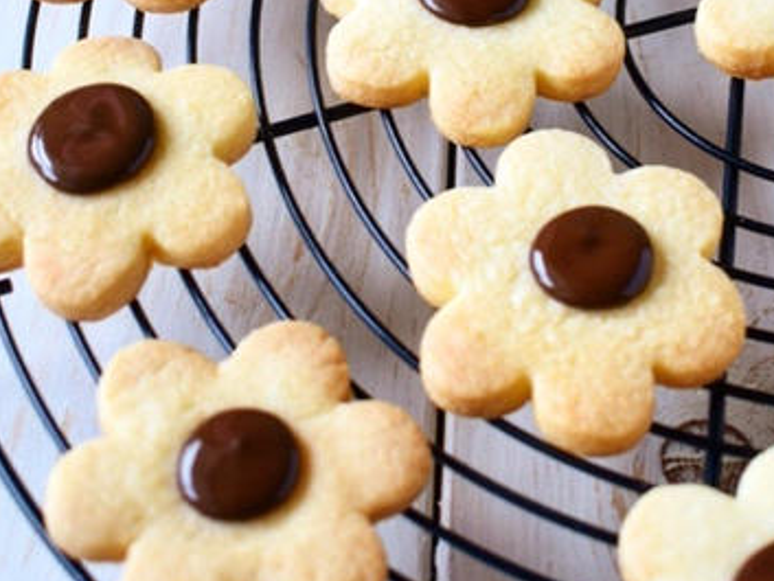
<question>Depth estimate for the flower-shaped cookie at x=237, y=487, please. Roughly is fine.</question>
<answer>Looks like 0.36 meters.</answer>
